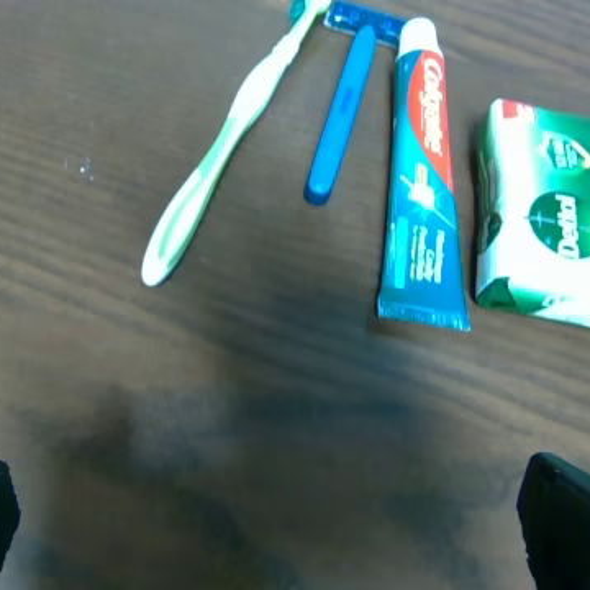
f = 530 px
[request] If a scanner read the photo column by column starting from the right, which would it reach first: the toothpaste tube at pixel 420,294 or the green soap packet at pixel 562,251?
[reply] the green soap packet
[request] If a spotlight sweeping sideways lit the green soap packet at pixel 562,251 first and then the toothpaste tube, which way was it moving, left or right?
[reply] left
